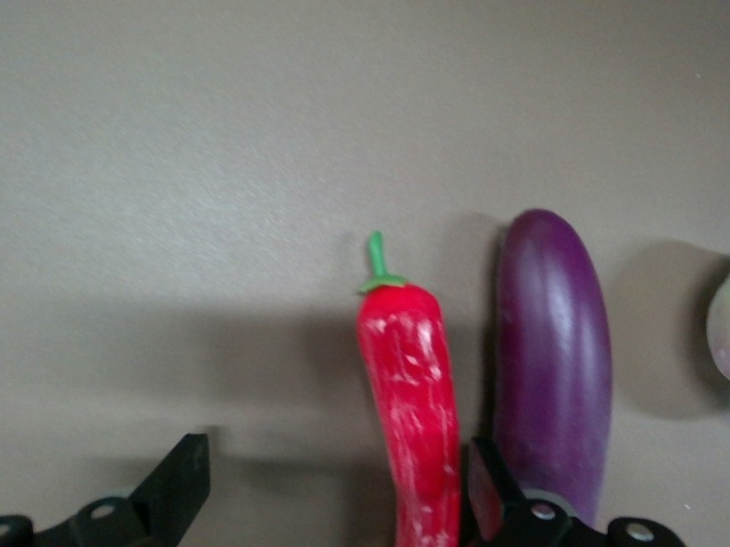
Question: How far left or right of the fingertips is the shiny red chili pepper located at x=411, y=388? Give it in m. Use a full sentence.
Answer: In the left-right direction, the shiny red chili pepper located at x=411, y=388 is displaced from the claw by 0.024m right.

